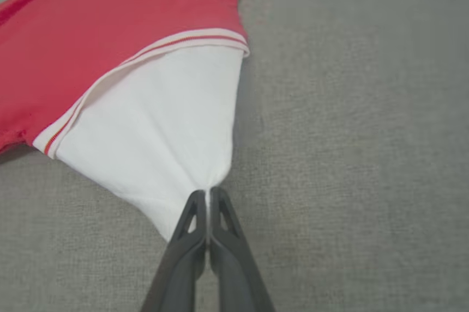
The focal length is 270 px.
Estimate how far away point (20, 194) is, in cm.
19.0
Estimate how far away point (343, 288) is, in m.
0.114
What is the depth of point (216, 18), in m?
0.172
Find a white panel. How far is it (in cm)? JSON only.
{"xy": [160, 135], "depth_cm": 14.3}
